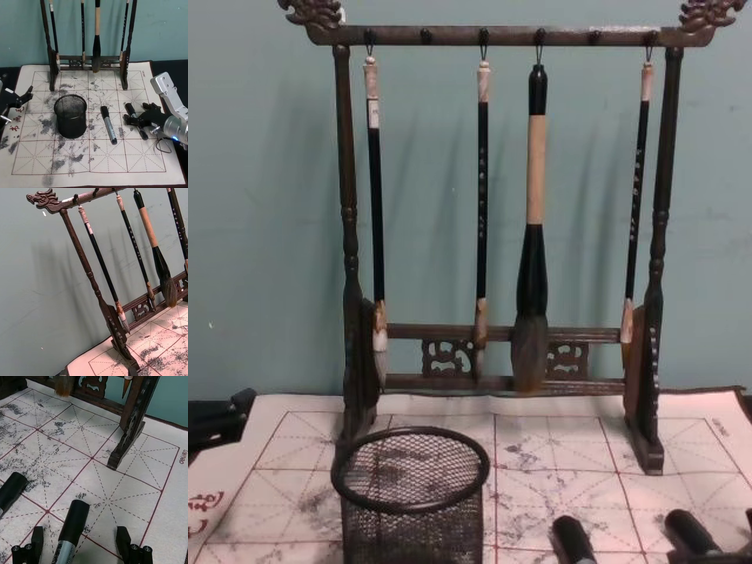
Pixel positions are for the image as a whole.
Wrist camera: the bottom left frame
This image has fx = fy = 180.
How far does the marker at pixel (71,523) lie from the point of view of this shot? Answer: 6.8 inches
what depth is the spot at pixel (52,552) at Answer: 6.6 inches
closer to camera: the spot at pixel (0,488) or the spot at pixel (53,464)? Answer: the spot at pixel (0,488)
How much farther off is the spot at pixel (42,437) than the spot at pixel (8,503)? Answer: 3.4 inches
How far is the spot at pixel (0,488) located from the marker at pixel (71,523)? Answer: 3.5 inches
